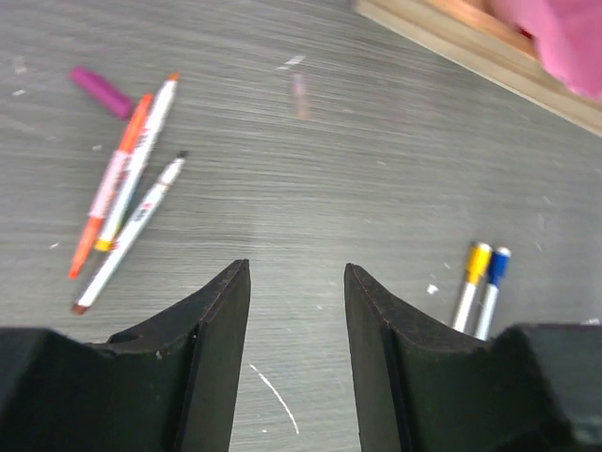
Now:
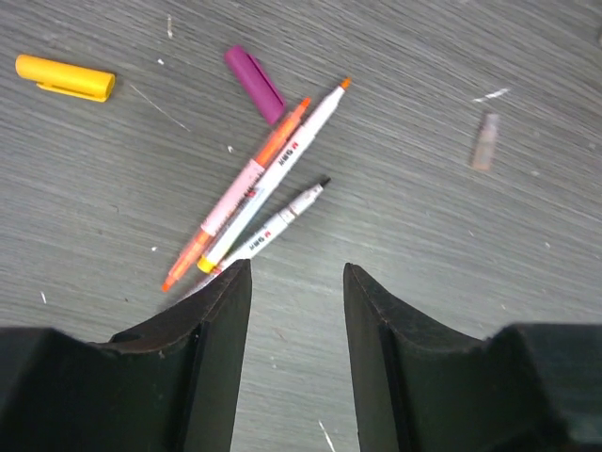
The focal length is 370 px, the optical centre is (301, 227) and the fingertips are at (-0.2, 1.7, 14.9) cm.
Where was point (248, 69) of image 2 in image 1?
[93, 84]
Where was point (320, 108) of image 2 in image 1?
[158, 98]
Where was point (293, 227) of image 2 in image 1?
[169, 198]
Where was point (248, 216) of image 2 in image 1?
[126, 195]
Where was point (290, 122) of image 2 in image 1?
[139, 114]
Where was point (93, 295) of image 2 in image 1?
[8, 301]
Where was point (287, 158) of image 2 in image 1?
[144, 142]
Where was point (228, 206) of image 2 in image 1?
[105, 191]
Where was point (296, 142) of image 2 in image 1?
[148, 128]
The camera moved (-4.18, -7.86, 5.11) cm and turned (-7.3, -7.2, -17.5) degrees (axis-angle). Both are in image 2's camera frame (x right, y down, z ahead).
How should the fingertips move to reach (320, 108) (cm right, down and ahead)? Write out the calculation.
Match in image 1: (158, 98)
Lens distortion: small
Corrected for the turn = (158, 98) rotated by (7.3, 7.2, 17.5) degrees = (255, 17)
Disparity in y = 17 - 108 = -91 px
Pixels from centre = 17 - 227 = -210 px
Depth = (focal length × move down - pixels from centre × move ahead) / disparity = (370 × (-7.86) - (-210) × 5.11) / (-91) = (-2908.2 - (-1073.1)) / (-91) = -1835.1 / (-91) = 20.2 cm
Right of the camera = (x - centre x) × depth / focal length = (320 - 301) × 20.2 / 370 = 1.0 cm
Down from the camera = (y - centre y) × depth / focal length = (108 - 227) × 20.2 / 370 = -6.5 cm
Offset = (right, down, depth) - fingertips = (1.0, -6.5, 20.2) - (-0.2, 1.7, 14.9) = (1.2, -8.2, 5.3) cm
Between the fingers? no
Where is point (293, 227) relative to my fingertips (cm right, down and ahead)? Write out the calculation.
Match in image 1: (169, 198)
Lens distortion: small
Corrected for the turn = (169, 198) rotated by (7.3, 7.2, 17.5) degrees = (238, 121)
Disparity in y = 121 - 227 = -106 px
Pixels from centre = 121 - 227 = -106 px
Depth = (focal length × move down - pixels from centre × move ahead) / disparity = (370 × (-7.86) - (-106) × 5.11) / (-106) = (-2908.2 - (-541.66)) / (-106) = -2366.54 / (-106) = 22.3 cm
Right of the camera = (x - centre x) × depth / focal length = (293 - 301) × 22.3 / 370 = -0.5 cm
Down from the camera = (y - centre y) × depth / focal length = (227 - 227) × 22.3 / 370 = 0.0 cm
Offset = (right, down, depth) - fingertips = (-0.5, 0.0, 22.3) - (-0.2, 1.7, 14.9) = (-0.3, -1.7, 7.4) cm
Between the fingers? no
